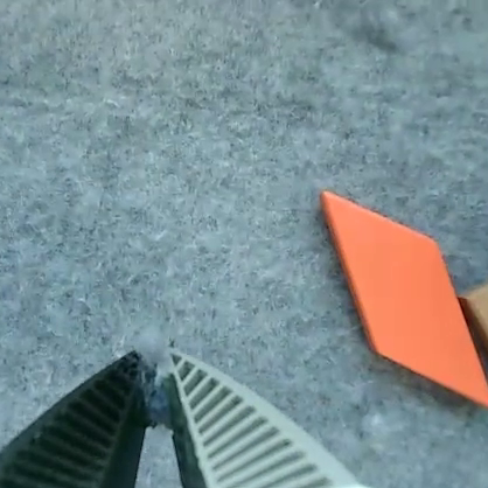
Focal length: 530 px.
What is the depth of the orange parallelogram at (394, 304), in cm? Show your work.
Actual size ≈ 2.6 cm
Opposite edges: (361, 316), (451, 284)
Size in pixels = √((451 − 361)² + (316 − 284)²) = 96 px
Distance from the camera = focal length × actual size ÷ size in pixels = 530 × 2.6 ÷ 96 = 14.4 cm
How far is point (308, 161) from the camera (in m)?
0.16
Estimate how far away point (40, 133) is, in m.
0.18
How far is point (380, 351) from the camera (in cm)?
14.9
